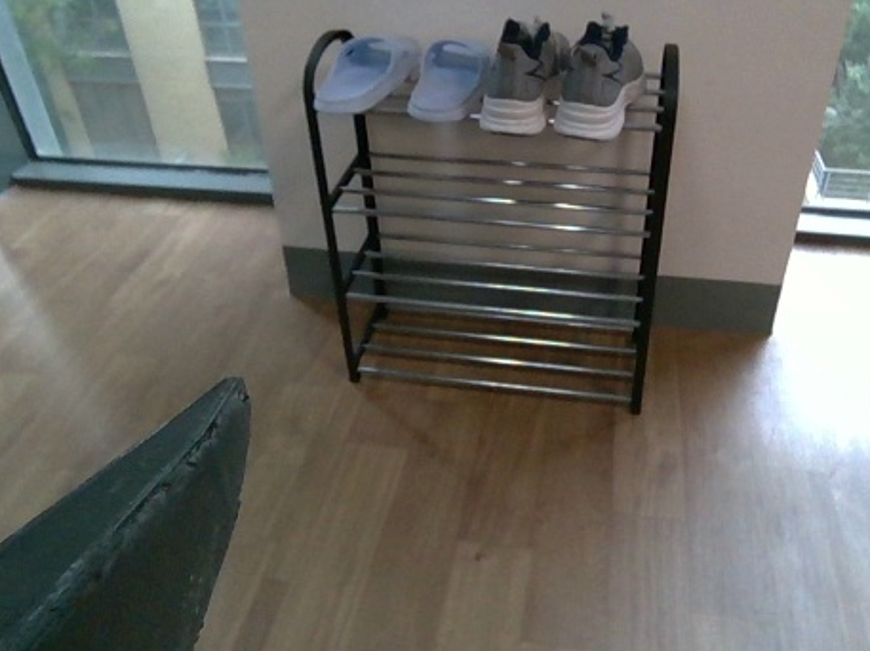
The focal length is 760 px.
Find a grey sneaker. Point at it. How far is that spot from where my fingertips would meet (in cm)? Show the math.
Where the fingertips would meet: pixel (562, 406), depth ≈ 10.0 cm
Grey sneaker: pixel (533, 54), depth ≈ 99.3 cm
Forward = object depth - fingertip depth = 99.3 - 10.0 = 89.3 cm
Right of the fingertips ≈ 3.3 cm
Down from the fingertips ≈ -26.0 cm
Total distance = √(forward² + right² + down²) = √(89.3² + 3.3² + (-26.0)²) = 93.1 cm
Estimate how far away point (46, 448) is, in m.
1.24
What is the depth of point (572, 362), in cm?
132.2
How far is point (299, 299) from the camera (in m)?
1.51
